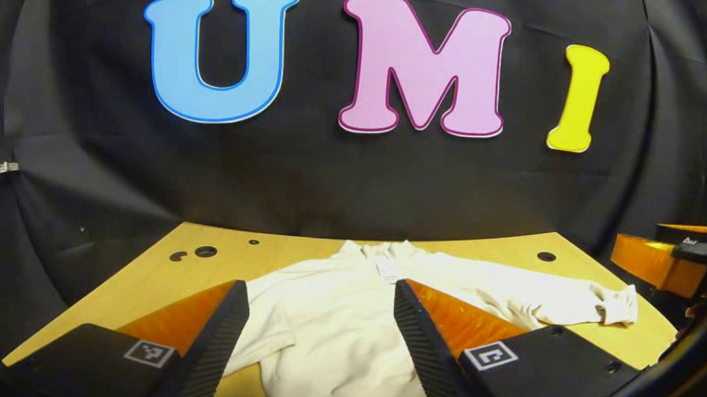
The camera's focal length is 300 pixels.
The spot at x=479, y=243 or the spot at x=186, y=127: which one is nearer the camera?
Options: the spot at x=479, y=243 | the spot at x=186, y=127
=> the spot at x=186, y=127
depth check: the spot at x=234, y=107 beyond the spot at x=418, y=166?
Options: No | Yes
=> No
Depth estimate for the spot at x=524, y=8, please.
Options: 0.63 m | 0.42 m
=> 0.42 m
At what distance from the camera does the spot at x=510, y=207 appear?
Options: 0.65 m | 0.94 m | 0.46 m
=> 0.65 m
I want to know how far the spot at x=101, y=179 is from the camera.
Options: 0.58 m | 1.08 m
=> 0.58 m
